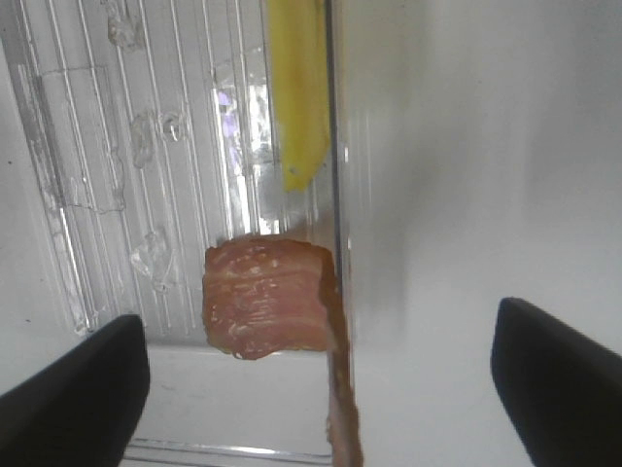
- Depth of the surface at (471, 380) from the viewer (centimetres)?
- That's 19.3 cm.
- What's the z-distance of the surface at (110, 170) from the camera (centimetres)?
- Somewhere near 18.9 cm.
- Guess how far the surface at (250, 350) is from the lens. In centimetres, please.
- The camera is 19.4 cm from the surface at (250, 350).
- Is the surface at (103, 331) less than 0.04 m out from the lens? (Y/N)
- N
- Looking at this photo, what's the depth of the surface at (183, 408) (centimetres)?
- 22.2 cm, roughly.
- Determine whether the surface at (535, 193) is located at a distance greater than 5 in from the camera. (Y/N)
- Y
